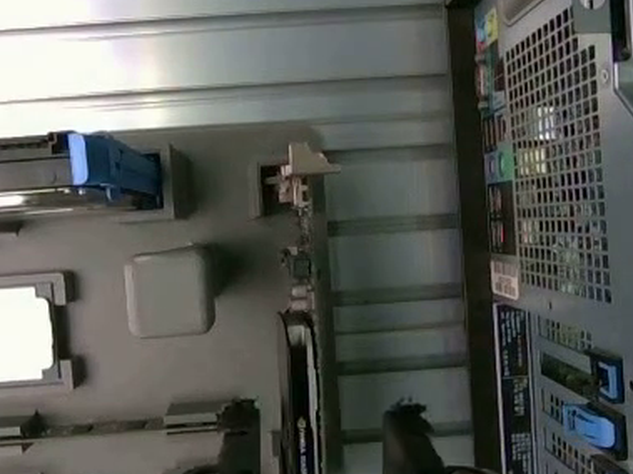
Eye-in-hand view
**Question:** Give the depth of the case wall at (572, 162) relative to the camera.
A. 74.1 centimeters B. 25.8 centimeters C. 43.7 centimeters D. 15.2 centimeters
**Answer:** B. 25.8 centimeters

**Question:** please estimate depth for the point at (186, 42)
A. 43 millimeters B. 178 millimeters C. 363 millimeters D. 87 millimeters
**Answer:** C. 363 millimeters

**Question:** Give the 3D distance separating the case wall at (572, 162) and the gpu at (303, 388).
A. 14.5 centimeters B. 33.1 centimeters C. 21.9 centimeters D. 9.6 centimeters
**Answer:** A. 14.5 centimeters

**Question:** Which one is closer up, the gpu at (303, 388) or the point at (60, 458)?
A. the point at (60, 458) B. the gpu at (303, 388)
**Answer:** B. the gpu at (303, 388)

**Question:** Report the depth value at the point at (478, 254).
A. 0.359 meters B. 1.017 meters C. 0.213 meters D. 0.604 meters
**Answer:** A. 0.359 meters

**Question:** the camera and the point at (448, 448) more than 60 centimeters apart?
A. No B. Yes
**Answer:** A. No

